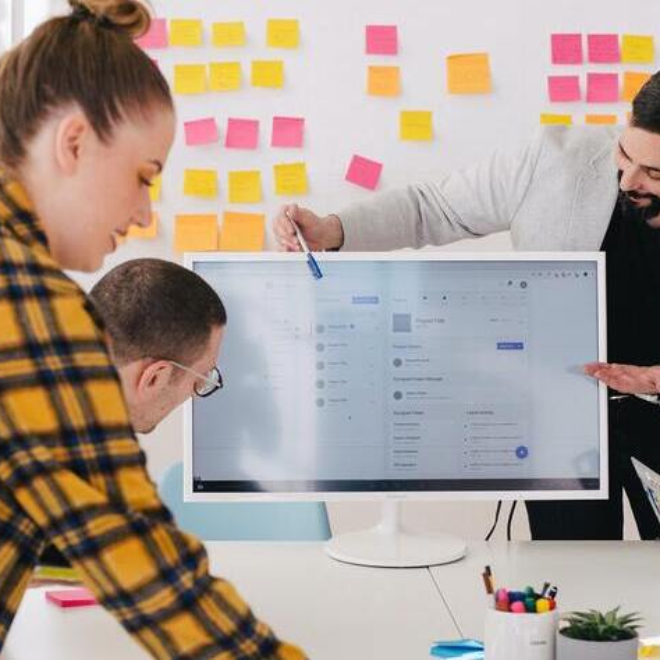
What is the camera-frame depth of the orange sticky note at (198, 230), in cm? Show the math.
Edge pixels: (173, 232), (218, 232)
Real size across the view: about 10.9 cm
Apparent size = 218 - 173 = 45 px
Focal length: about 1380 px
Depth = focal length * real size / apparent size = 1380 * 10.9 / 45 = 334.3 cm
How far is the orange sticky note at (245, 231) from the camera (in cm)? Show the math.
Edge pixels: (219, 233), (266, 233)
Real size across the view: about 11.1 cm
Apparent size = 266 - 219 = 47 px
Depth = focal length * real size / apparent size = 1380 * 11.1 / 47 = 325.9 cm
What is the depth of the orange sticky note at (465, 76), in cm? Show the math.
Edge pixels: (445, 73), (490, 73)
Real size across the view: about 10.8 cm
Apparent size = 490 - 445 = 45 px
Depth = focal length * real size / apparent size = 1380 * 10.8 / 45 = 331.2 cm
